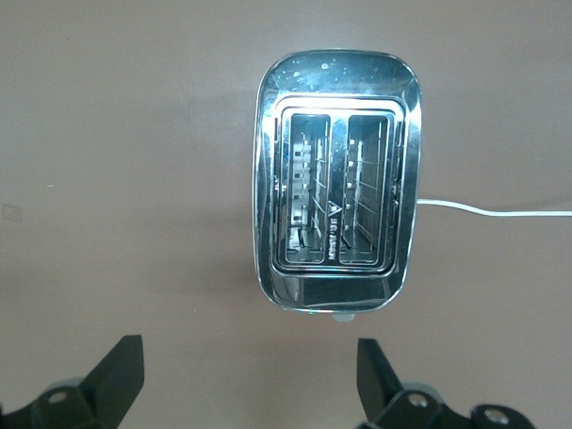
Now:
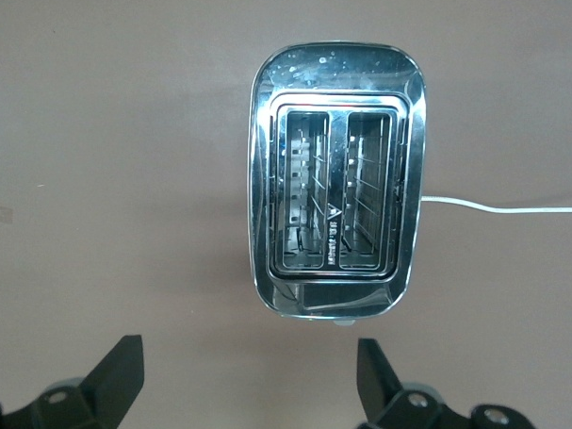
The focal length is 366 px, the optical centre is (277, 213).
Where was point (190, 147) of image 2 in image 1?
[196, 150]
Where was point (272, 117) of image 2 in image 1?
[277, 119]
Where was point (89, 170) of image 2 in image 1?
[97, 171]
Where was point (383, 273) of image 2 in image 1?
[381, 269]
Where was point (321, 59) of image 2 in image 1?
[323, 65]
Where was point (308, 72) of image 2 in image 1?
[311, 77]
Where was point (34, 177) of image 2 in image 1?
[44, 178]
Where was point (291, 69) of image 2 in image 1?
[295, 74]
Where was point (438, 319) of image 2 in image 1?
[436, 319]
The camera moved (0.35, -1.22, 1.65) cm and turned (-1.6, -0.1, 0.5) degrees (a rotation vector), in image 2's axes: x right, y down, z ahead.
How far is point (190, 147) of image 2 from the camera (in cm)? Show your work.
Match in image 1: (196, 150)
Lens distortion: small
Corrected for the turn = (196, 150) rotated by (1.6, 0.1, -0.5) degrees = (196, 140)
Shift in y = 140 - 147 = -7 px, too small to triangulate
Estimated depth ≈ 49.4 cm
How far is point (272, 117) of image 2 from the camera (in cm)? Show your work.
Match in image 1: (277, 119)
Lens distortion: small
Corrected for the turn = (277, 119) rotated by (1.6, 0.1, -0.5) degrees = (277, 108)
Shift in y = 108 - 117 = -9 px, too small to triangulate
Estimated depth ≈ 30.9 cm
